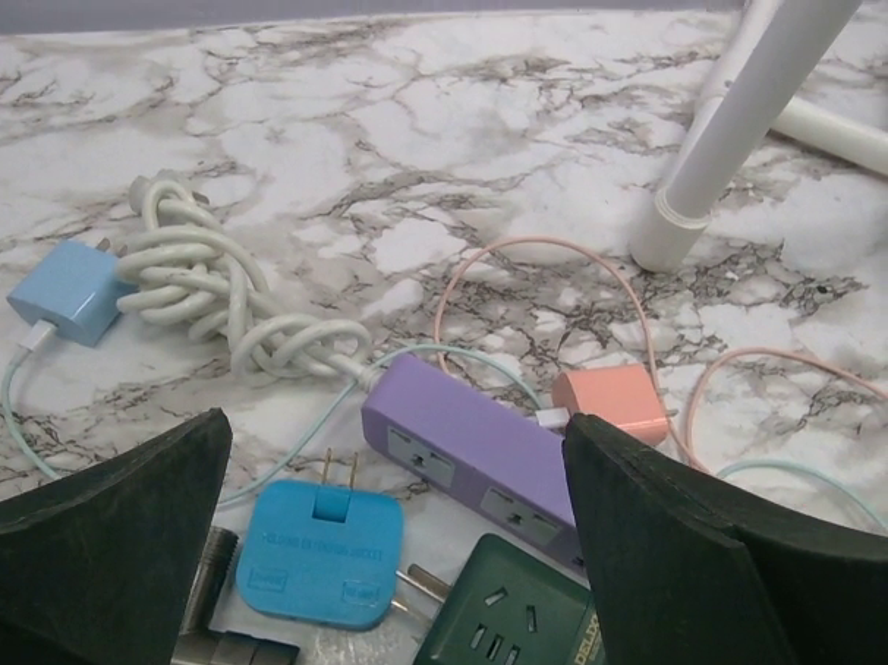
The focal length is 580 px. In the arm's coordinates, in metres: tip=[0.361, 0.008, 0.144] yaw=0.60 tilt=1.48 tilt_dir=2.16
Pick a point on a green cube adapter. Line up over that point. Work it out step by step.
Green cube adapter: at (515, 636)
Going straight down, the gripper lands at: (386, 551)
Offset right in the picture: about 0.043 m
Offset up in the picture: about -0.038 m
Picture right, in the arm's axes = (cos(yaw), sin(yaw)) = (cos(0.60), sin(0.60)) = (0.825, 0.565)
Picture up, in the arm's axes = (-sin(yaw), cos(yaw)) = (-0.565, 0.825)
Move = offset right * picture right + offset up * picture up = 0.043 * (0.825, 0.565) + (-0.038) * (-0.565, 0.825) = (0.057, -0.007) m
New position = tip + move = (0.361, 0.008) + (0.057, -0.007) = (0.418, 0.001) m
Distance to move = sqrt(0.057^2 + (-0.007)^2) = 0.057 m
Lined up already (within 0.02 m)? 0.057 >= 0.02, so no
